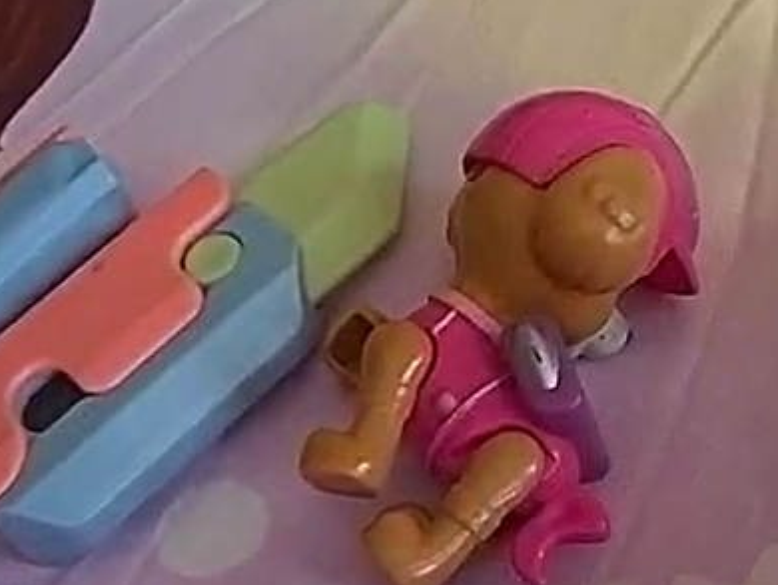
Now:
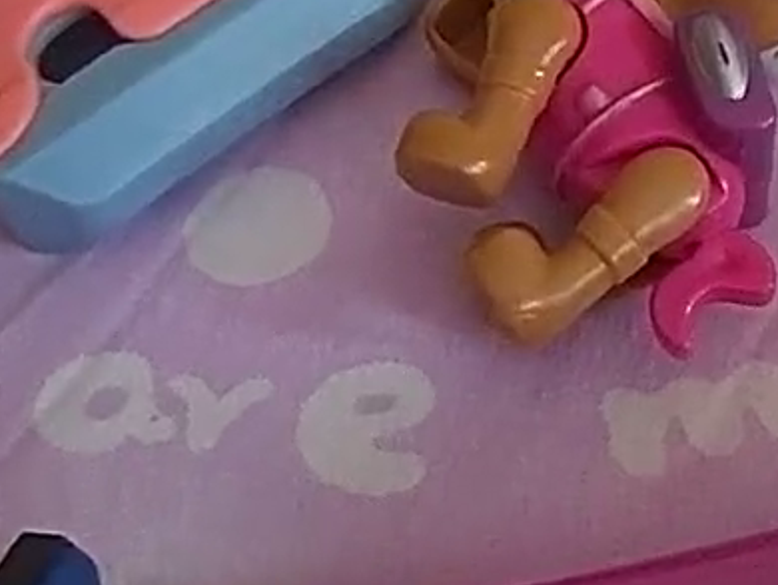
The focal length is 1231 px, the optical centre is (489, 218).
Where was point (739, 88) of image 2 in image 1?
[552, 380]
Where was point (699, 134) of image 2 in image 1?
[529, 419]
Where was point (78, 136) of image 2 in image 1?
[62, 473]
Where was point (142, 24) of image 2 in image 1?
[99, 380]
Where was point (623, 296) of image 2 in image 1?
[490, 550]
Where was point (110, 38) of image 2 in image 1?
[76, 393]
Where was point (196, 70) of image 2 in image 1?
[147, 411]
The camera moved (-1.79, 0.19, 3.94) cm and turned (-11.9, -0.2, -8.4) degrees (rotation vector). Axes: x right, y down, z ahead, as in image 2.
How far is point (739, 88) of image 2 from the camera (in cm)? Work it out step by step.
Same point in image 1: (552, 380)
Lens distortion: small
Without the rotation = (552, 380) rotated by (11.9, 0.2, 8.4) degrees = (550, 132)
Shift in x = 550 - 739 = -189 px
Pixels from centre = 550 - 489 = 61 px
Depth = (focal length * move right - pixels from centre * move ahead) / shift = (1231 * (-1.79) - 61 * 3.94) / (-189) = (-2203.49 - 240.34) / (-189) = -2443.83 / (-189) = 12.9 cm
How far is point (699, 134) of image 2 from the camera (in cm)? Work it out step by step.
Same point in image 1: (529, 419)
Lens distortion: small
Without the rotation = (529, 419) rotated by (11.9, 0.2, 8.4) degrees = (522, 166)
Shift in x = 522 - 699 = -177 px
Pixels from centre = 522 - 489 = 33 px
Depth = (focal length * move right - pixels from centre * move ahead) / shift = (1231 * (-1.79) - 33 * 3.94) / (-177) = (-2203.49 - 130.02) / (-177) = -2333.51 / (-177) = 13.2 cm
